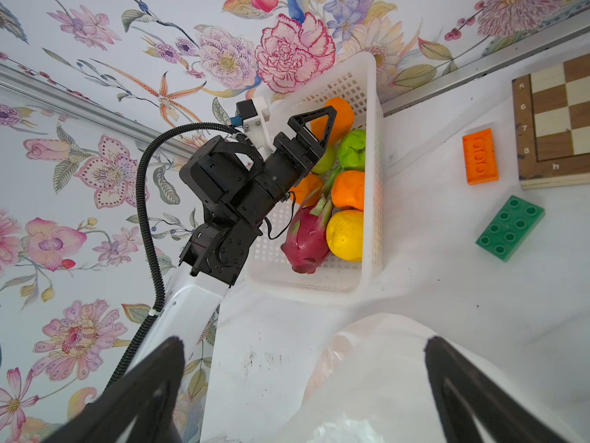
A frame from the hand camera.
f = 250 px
Input: I need to point straight at the chessboard seen at x=588, y=107. How much left/right, how much up/down? Tell me briefly.
Output: 28.5 centimeters to the right and 6.2 centimeters up.
Input: I need to point straight at the orange brick seen at x=479, y=155. How much left/right, how much up/down? Tell me briefly.
Output: 23.4 centimeters to the right and 0.2 centimeters up.
Input: How much does the wrist need to advance for the fingertips to be even with the green brick seen at x=510, y=226? Answer in a sentence.
Output: That'd be 17.2 centimeters.
Input: Is the orange brick seen at x=479, y=155 beyond where the jaws end up after a 10 centimeters advance along their pointing direction?
Output: yep
